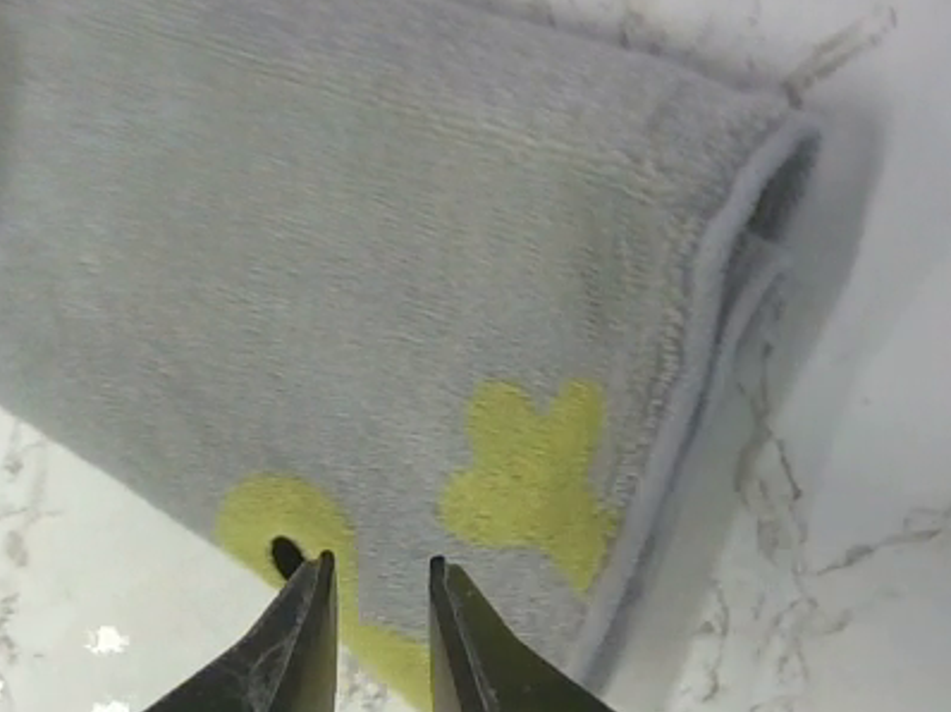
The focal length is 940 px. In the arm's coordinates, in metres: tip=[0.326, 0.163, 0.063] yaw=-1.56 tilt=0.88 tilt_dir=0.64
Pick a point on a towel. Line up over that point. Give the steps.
Towel: at (366, 264)
Going straight down, the gripper lands at: (514, 525)
Offset right in the picture ≈ -0.038 m
Offset up in the picture ≈ 0.050 m
Picture right, in the arm's axes = (cos(yaw), sin(yaw)) = (cos(-1.56), sin(-1.56)) = (0.011, -1.000)
Picture up, in the arm's axes = (-sin(yaw), cos(yaw)) = (1.000, 0.011)
Move = offset right × picture right + offset up × picture up = -0.038 × (0.011, -1.000) + 0.050 × (1.000, 0.011) = (0.050, 0.039) m
Target = tip + move = (0.326, 0.163) + (0.050, 0.039) = (0.376, 0.202) m
Distance to move = √(0.050² + 0.039²) = 0.063 m
Lined up before moving (within 0.02 m)? 0.063 ≥ 0.02, so no
